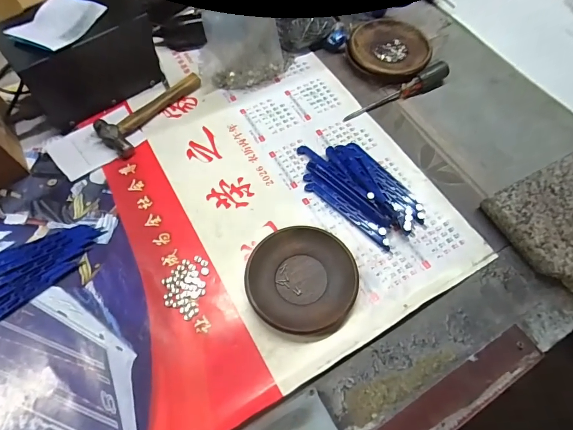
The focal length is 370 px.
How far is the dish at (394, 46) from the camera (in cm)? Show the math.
Opposite edges: (346, 50), (432, 50)
Actual size across the line of sight ≈ 12.6 cm
Apparent size = 432 − 346 = 86 px
Distance = focal length × actual size ÷ apparent size = 370 × 12.6 ÷ 86 = 54.2 cm
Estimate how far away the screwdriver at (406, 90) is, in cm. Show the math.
Opposite edges: (345, 121), (445, 61)
Actual size across the line of sight ≈ 16.1 cm
Apparent size = √((445 − 345)² + (121 − 61)²) = 117 px
Distance = focal length × actual size ÷ apparent size = 370 × 16.1 ÷ 117 = 50.9 cm
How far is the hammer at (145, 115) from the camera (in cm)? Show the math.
Opposite edges: (96, 134), (201, 81)
Actual size across the line of sight ≈ 15.5 cm
Apparent size = √((201 − 96)² + (134 − 81)²) = 118 px
Distance = focal length × actual size ÷ apparent size = 370 × 15.5 ÷ 118 = 48.6 cm
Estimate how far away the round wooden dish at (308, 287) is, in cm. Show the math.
Opposite edges: (244, 279), (359, 279)
Actual size across the line of sight ≈ 12.2 cm
Apparent size = 359 − 244 = 115 px
Distance = focal length × actual size ÷ apparent size = 370 × 12.2 ÷ 115 = 39.3 cm
